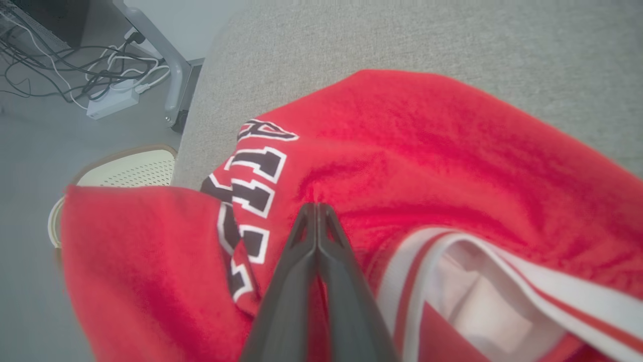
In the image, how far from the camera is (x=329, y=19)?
19.1cm

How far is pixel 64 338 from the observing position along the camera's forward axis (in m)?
0.572

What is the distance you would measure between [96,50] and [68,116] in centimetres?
29.6

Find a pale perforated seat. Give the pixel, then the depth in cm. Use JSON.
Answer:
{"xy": [126, 168], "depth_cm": 52.6}

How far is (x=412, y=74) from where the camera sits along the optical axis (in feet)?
0.346

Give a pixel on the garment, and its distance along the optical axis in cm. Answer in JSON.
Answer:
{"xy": [427, 141], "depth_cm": 10.5}

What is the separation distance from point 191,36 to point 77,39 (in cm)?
84.9

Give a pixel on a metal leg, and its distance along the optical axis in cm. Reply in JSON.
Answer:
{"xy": [171, 66], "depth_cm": 63.2}

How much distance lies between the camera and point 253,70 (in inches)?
7.75

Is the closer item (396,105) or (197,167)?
(396,105)

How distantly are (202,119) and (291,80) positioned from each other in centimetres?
8.2

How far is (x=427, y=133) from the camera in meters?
0.103

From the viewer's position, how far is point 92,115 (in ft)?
2.529

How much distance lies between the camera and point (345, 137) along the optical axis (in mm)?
115

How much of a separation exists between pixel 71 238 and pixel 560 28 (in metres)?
0.263

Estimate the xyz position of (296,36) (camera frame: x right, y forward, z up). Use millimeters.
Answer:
(-21, 195, 126)

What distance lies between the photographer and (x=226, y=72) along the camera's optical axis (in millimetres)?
212

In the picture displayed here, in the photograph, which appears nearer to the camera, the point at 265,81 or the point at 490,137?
the point at 490,137

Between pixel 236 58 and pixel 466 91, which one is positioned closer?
pixel 466 91

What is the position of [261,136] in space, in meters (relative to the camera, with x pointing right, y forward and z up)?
(-0.026, 0.108, 0.025)
